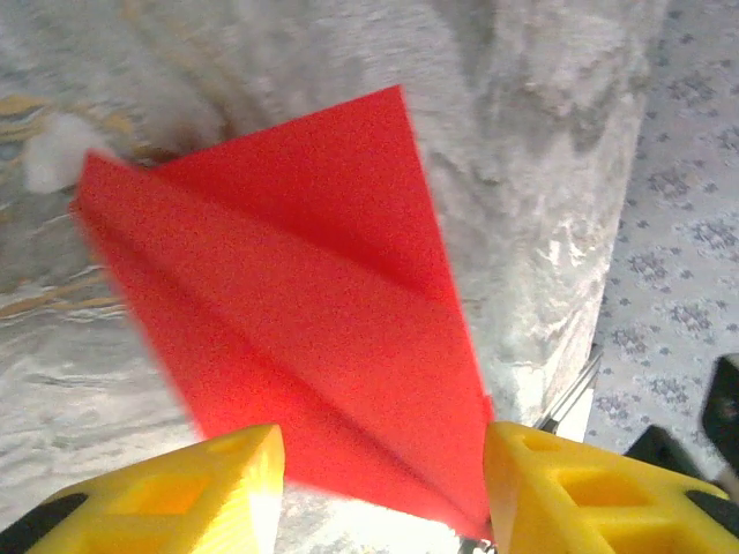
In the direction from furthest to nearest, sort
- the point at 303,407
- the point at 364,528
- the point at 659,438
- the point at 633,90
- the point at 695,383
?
the point at 695,383
the point at 633,90
the point at 364,528
the point at 659,438
the point at 303,407

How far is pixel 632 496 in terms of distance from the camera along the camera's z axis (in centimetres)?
6.6

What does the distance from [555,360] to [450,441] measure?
374mm

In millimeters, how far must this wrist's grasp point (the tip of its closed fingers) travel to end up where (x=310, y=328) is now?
45

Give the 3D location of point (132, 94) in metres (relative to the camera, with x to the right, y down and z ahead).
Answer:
(-0.059, -0.045, 0.110)

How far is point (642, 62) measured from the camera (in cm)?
46.1

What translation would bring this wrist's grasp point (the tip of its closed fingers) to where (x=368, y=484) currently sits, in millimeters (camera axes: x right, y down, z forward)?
(-4, 40, 71)

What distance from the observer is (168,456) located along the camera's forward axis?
0.075m

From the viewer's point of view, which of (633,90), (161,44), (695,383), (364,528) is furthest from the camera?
(695,383)

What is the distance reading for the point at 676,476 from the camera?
0.066m

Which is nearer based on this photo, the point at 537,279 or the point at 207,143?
the point at 207,143

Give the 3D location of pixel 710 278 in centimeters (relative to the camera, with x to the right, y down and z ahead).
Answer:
(44.2, 0.1, 59.0)

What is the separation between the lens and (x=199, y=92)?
123 mm

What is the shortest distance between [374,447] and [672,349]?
649mm

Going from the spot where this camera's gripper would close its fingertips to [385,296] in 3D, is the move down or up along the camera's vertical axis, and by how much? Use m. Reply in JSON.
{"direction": "up", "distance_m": 0.030}

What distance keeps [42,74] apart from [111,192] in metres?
0.027

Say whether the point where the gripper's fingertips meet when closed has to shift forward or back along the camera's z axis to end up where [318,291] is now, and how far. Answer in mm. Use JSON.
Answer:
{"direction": "forward", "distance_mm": 32}

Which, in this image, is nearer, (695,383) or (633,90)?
(633,90)

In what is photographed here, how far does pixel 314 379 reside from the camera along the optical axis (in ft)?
0.441

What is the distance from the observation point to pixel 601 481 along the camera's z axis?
0.070 meters

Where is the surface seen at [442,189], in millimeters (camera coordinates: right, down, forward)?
(34, -44, 229)

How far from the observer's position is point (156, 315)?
0.404ft

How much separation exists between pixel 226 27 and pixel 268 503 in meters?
0.120

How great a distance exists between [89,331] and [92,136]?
0.049 meters

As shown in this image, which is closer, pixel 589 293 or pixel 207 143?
pixel 207 143

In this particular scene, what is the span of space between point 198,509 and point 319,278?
7.2 cm

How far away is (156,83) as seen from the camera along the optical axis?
0.372 feet
